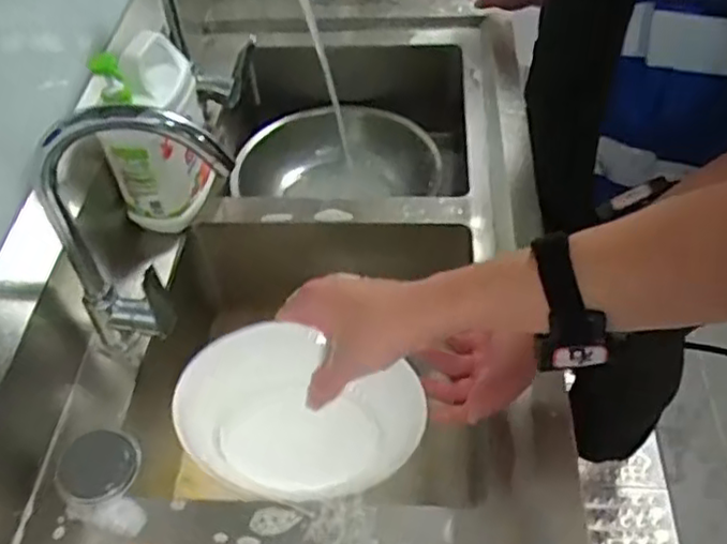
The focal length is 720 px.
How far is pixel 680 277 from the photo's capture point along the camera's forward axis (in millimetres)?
449

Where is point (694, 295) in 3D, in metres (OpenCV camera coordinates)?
(0.206, 0.014, 0.448)

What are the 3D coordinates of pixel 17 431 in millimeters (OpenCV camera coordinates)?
(-379, 175, 786)

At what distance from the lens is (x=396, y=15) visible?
1.258 meters

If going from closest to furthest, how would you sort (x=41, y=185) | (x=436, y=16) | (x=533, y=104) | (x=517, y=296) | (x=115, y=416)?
(x=517, y=296) → (x=41, y=185) → (x=115, y=416) → (x=533, y=104) → (x=436, y=16)

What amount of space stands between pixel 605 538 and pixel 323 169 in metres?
0.908

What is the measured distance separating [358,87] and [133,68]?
2.042 feet

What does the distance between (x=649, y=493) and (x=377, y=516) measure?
0.972 metres

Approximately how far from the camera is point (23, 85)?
3.634ft

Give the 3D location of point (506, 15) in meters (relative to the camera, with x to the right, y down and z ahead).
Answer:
(0.233, -0.419, 1.170)

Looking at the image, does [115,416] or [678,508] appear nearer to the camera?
[115,416]

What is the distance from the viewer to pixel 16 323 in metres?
0.707

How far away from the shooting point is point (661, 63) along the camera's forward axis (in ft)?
2.205

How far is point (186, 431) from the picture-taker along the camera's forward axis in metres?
0.572

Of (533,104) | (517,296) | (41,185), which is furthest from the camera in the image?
(533,104)

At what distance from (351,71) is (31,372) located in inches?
31.01

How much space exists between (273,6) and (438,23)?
12.83 inches

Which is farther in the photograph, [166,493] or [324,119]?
[324,119]

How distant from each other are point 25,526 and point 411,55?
0.918m

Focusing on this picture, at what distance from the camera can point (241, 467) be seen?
1.910ft

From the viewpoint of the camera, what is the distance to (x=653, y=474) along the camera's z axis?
146.5cm

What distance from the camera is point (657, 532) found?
1.410m

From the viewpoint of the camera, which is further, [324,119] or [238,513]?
[324,119]
